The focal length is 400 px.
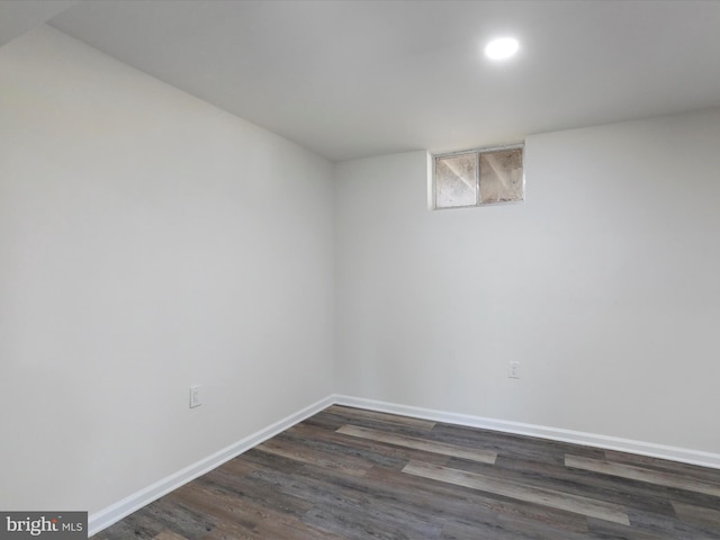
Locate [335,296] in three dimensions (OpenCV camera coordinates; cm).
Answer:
(-24, 27, 401)

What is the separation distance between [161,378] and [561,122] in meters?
3.19

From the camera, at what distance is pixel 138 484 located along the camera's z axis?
2.17m

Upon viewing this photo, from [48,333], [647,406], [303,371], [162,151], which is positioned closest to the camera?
[48,333]

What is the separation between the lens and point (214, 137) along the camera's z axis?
2646 millimetres

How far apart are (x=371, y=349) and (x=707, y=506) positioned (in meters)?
2.48

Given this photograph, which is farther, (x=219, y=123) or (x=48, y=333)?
(x=219, y=123)

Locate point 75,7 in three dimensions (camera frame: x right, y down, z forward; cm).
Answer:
(-118, -109, 164)

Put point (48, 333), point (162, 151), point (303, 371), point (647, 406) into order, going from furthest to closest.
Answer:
point (303, 371), point (647, 406), point (162, 151), point (48, 333)

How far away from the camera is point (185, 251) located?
8.05 feet

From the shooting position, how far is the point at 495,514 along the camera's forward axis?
211 cm

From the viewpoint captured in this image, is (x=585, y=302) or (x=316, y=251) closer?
(x=585, y=302)

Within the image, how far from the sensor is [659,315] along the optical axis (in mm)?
2791

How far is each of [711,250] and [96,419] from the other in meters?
3.83

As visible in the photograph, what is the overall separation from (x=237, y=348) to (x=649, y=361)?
9.63ft

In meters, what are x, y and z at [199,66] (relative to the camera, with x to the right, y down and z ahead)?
(-0.87, -1.10, 2.14)

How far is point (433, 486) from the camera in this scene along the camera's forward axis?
2387 mm

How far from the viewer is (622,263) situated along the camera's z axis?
9.49 ft

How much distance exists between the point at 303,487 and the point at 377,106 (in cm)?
245

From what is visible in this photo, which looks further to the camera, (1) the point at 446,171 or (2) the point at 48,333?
(1) the point at 446,171

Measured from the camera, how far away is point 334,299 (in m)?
4.01

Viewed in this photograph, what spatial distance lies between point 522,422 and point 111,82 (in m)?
3.58

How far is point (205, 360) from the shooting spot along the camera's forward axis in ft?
8.49
